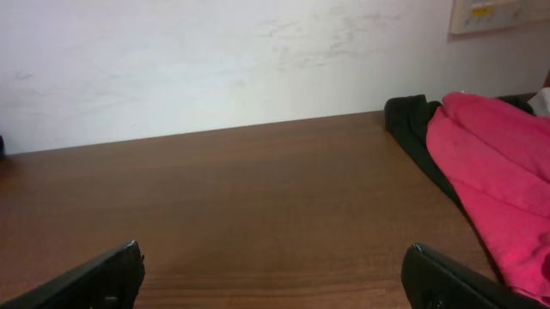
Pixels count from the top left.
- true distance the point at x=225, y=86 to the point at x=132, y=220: 33 cm
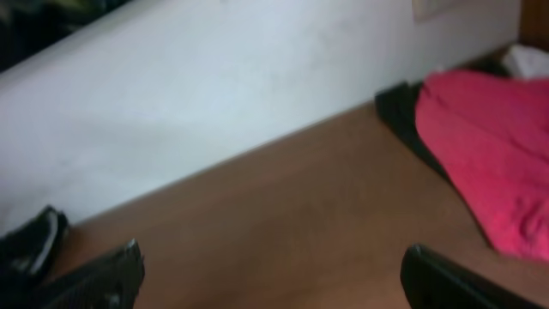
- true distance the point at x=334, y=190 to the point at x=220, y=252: 22 cm
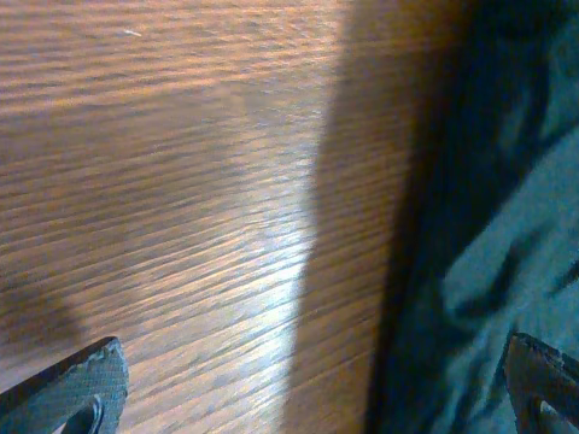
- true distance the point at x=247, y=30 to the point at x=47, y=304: 10 cm
